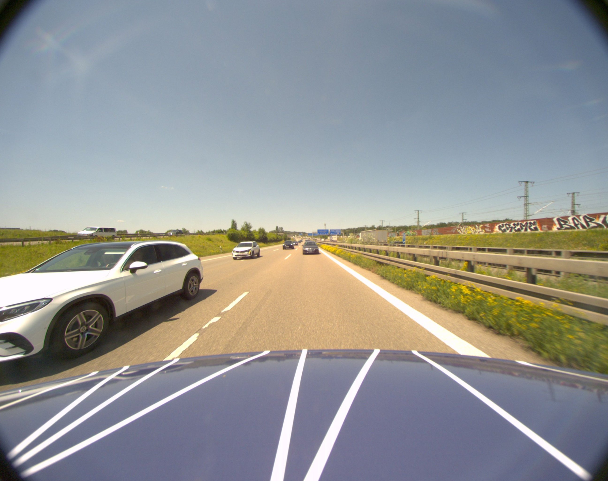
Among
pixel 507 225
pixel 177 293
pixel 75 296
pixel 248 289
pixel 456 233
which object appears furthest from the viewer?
pixel 456 233

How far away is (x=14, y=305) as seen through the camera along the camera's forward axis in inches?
108

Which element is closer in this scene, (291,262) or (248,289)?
(248,289)

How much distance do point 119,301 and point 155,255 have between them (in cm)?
139

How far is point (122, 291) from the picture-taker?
3731mm

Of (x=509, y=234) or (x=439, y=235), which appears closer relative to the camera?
(x=509, y=234)

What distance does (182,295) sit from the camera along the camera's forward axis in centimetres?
552

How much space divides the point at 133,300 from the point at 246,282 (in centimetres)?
491

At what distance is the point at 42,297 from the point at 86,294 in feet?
1.45

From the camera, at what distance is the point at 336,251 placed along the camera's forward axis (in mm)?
21607

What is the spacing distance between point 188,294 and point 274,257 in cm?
1670

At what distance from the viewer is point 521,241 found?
33.7 metres

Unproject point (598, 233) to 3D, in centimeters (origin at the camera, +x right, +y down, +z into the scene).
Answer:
(3590, -117, 2613)

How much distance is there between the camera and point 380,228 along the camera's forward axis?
45236 millimetres

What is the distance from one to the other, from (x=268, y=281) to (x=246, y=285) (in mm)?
1101

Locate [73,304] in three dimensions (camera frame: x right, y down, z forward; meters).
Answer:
(-3.24, 0.85, 2.98)

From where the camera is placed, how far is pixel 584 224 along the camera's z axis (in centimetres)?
2907

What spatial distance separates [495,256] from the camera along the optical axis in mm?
6921

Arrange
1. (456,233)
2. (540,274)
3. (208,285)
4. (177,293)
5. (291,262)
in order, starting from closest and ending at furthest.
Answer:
(540,274) → (177,293) → (208,285) → (291,262) → (456,233)

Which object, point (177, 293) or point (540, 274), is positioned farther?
point (177, 293)

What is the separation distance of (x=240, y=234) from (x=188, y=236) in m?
25.5

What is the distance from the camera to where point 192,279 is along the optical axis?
594cm

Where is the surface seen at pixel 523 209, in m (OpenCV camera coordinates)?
(47.15, -7.09, 46.01)
